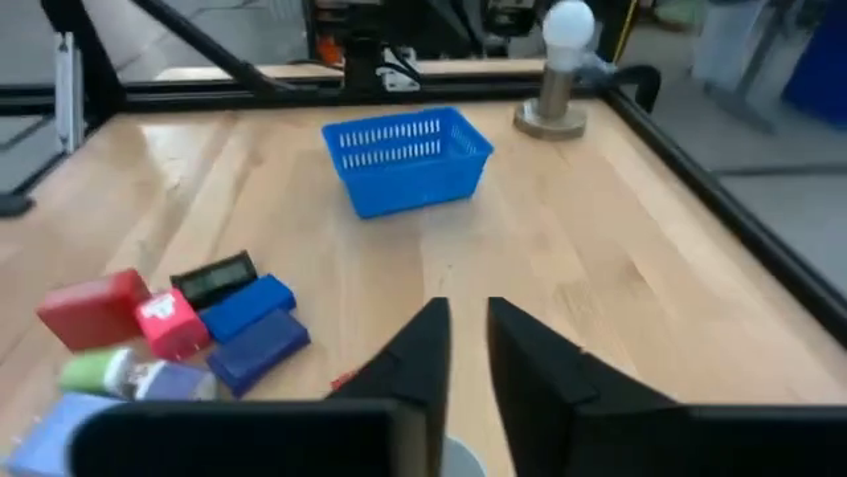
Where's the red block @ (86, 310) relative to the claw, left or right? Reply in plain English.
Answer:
Easy: left.
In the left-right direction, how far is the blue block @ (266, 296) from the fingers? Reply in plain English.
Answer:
Looks like 13.3 centimetres left.
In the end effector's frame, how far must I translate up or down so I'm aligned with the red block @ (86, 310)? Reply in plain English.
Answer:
Move the gripper 8.9 centimetres down.
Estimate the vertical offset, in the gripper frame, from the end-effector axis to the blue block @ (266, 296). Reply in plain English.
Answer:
You'd move 10.0 centimetres down.
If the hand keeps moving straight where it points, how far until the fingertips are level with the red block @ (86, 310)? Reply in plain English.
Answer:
Close to 15.5 centimetres.
